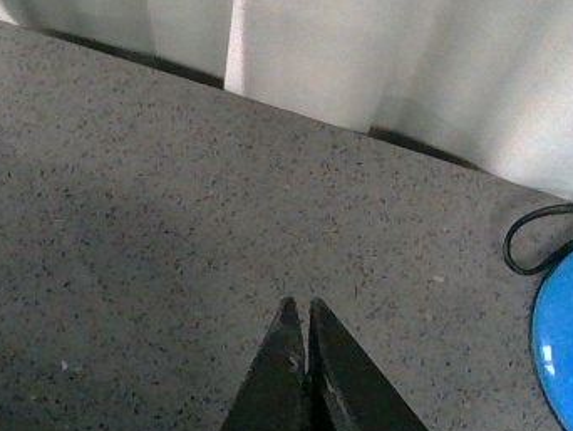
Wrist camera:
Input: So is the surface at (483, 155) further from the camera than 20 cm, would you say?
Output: Yes
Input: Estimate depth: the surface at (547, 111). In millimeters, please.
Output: Estimated at 349 mm.
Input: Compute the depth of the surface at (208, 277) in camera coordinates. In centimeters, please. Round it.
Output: It's about 36 cm away.
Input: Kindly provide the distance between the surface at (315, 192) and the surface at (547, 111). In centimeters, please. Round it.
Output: roughly 13 cm
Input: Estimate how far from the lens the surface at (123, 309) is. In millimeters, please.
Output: Its depth is about 350 mm.
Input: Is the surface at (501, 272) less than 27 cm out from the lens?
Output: No
